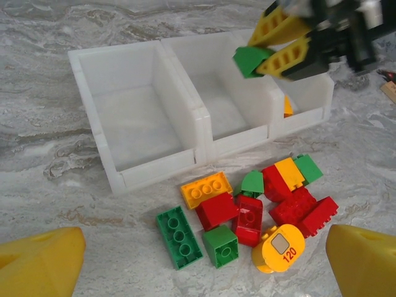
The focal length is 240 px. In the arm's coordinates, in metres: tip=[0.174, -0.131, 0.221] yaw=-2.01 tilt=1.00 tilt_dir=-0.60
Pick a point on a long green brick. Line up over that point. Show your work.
Long green brick: at (179, 237)
Going straight down, the gripper lands at: (160, 274)
Gap right in the image ≈ 0.017 m
Gap up in the image ≈ 0.038 m
Image right, in the arm's axes = (cos(yaw), sin(yaw)) = (cos(-2.01), sin(-2.01)) = (-0.425, -0.905)
Image up, in the arm's axes = (-sin(yaw), cos(yaw)) = (0.905, -0.425)
Move = gap right · image right + gap up · image up = 0.017 · (-0.425, -0.905) + 0.038 · (0.905, -0.425) = (0.027, -0.032) m
Goal = tip + move = (0.174, -0.131) + (0.027, -0.032) = (0.201, -0.163) m
Length of the move = √(0.027² + (-0.032)²) = 0.042 m
Lined up to begin with (within 0.02 m)? 0.042 ≥ 0.02, so no
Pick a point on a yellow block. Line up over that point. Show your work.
Yellow block: at (278, 250)
Going straight down, the gripper lands at: (160, 274)
Gap right in the image ≈ 0.132 m
Gap up in the image ≈ 0.025 m
Image right, in the arm's axes = (cos(yaw), sin(yaw)) = (cos(-2.01), sin(-2.01)) = (-0.425, -0.905)
Image up, in the arm's axes = (-sin(yaw), cos(yaw)) = (0.905, -0.425)
Move = gap right · image right + gap up · image up = 0.132 · (-0.425, -0.905) + 0.025 · (0.905, -0.425) = (-0.033, -0.130) m
Goal = tip + move = (0.174, -0.131) + (-0.033, -0.130) = (0.141, -0.261) m
Length of the move = √((-0.033)² + (-0.130)²) = 0.134 m
Lined up to begin with (within 0.02 m)? 0.134 ≥ 0.02, so no
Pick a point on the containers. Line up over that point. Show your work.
Containers: at (142, 167)
Going straight down, the gripper lands at: (160, 274)
Gap right in the image ≈ -0.032 m
Gap up in the image ≈ 0.106 m
Image right, in the arm's axes = (cos(yaw), sin(yaw)) = (cos(-2.01), sin(-2.01)) = (-0.425, -0.905)
Image up, in the arm's axes = (-sin(yaw), cos(yaw)) = (0.905, -0.425)
Move = gap right · image right + gap up · image up = -0.032 · (-0.425, -0.905) + 0.106 · (0.905, -0.425) = (0.110, -0.016) m
Goal = tip + move = (0.174, -0.131) + (0.110, -0.016) = (0.284, -0.147) m
Length of the move = √(0.110² + (-0.016)²) = 0.111 m
Lined up to begin with (within 0.02 m)? 0.111 ≥ 0.02, so no
